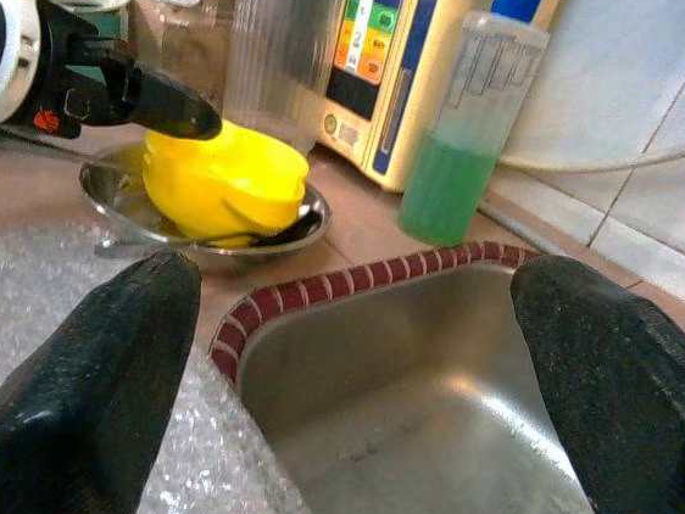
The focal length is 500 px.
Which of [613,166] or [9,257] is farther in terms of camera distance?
[613,166]

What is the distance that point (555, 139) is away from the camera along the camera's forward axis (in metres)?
0.495

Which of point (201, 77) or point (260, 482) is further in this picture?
point (201, 77)

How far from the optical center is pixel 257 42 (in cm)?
41.9

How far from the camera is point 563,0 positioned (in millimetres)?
470

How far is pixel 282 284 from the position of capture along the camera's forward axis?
309 millimetres

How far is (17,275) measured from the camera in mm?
228

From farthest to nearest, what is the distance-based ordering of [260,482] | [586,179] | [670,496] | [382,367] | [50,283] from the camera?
[586,179] → [382,367] → [50,283] → [260,482] → [670,496]

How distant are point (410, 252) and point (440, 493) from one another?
19.6 centimetres

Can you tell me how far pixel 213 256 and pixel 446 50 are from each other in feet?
0.769

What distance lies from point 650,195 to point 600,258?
6.9 cm

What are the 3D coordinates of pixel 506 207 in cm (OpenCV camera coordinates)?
(17.2, -5.2, 52.2)

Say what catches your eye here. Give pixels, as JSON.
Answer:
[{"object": "shallow steel dish", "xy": [302, 224]}]

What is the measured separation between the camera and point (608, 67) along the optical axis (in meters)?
0.450

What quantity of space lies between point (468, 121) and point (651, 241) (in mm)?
223

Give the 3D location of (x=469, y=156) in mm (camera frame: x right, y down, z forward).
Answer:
(94, -75, 366)

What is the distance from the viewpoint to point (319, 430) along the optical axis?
0.393 meters

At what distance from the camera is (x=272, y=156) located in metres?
0.321
